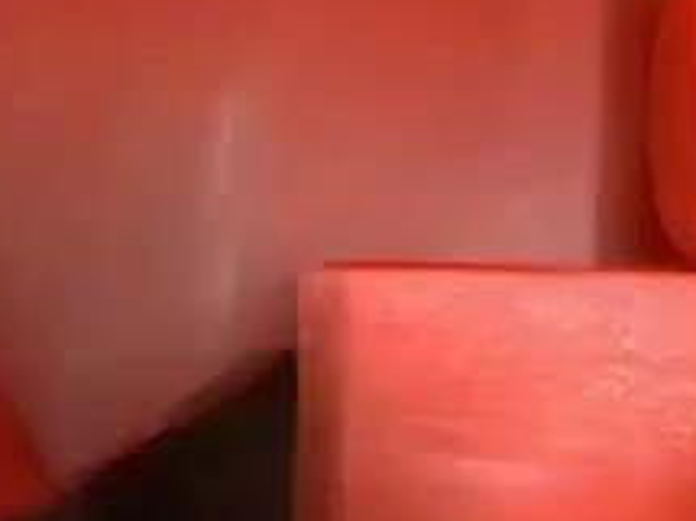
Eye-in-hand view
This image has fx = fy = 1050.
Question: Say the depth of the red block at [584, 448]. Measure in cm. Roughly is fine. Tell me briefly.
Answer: Somewhere near 9 cm.

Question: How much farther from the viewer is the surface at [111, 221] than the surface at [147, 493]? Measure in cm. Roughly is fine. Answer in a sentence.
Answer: The surface at [111, 221] is 4 cm farther back.

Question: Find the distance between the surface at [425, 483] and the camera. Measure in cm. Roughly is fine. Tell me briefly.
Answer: 9 cm, roughly.

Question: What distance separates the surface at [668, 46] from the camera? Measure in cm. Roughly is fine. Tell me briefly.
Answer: Maybe 11 cm.

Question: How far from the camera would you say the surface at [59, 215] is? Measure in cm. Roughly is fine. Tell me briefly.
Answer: 11 cm.

